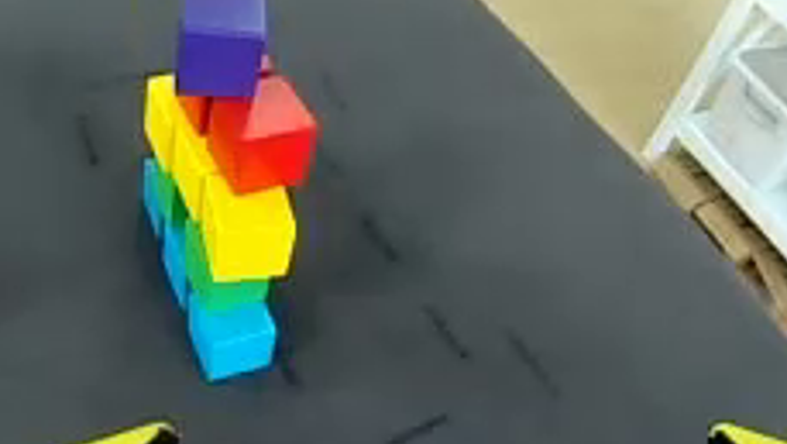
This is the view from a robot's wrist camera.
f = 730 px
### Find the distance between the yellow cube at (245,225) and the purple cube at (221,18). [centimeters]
In the real scene, the yellow cube at (245,225) and the purple cube at (221,18) are separated by 7.7 centimetres, point to point.

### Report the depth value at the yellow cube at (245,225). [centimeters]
The yellow cube at (245,225) sits 26.3 centimetres from the camera.

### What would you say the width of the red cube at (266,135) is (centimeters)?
The estimated width of the red cube at (266,135) is 3.8 centimetres.

